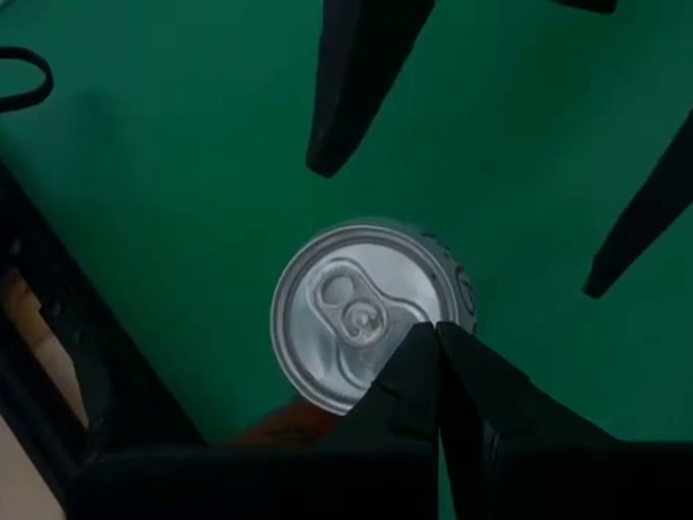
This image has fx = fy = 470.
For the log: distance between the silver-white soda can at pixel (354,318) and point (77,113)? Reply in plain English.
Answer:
Point (77,113) lies at a distance from the silver-white soda can at pixel (354,318) of about 0.262 m.
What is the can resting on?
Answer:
The can is resting on a green surface.
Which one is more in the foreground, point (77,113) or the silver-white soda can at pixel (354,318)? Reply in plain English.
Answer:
Comparing point (77,113) with the silver-white soda can at pixel (354,318), the nearer to the camera is the silver-white soda can at pixel (354,318).
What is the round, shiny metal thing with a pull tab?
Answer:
A drink can
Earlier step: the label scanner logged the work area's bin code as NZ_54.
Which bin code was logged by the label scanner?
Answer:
The label scanner logged bin code NZ_54.
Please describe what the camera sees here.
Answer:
A metal drink can is seen from above on a green surface, with its unopened top facing the camera. Dark gripper fingers reach in from the edges of the view, and a reddish-orange object is partly hidden near the bottom. A black structure runs along the left side.
